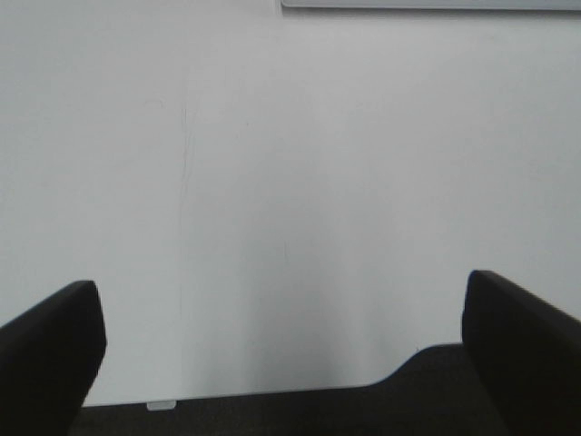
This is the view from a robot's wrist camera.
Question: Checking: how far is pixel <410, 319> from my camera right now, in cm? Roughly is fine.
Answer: about 34 cm

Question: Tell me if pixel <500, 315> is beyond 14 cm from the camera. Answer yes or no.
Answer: no

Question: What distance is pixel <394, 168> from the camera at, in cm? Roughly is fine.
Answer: about 40 cm

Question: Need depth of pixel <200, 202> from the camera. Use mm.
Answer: about 374 mm

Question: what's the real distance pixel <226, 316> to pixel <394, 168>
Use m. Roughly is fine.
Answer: about 0.19 m

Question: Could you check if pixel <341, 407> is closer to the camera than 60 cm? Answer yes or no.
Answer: yes

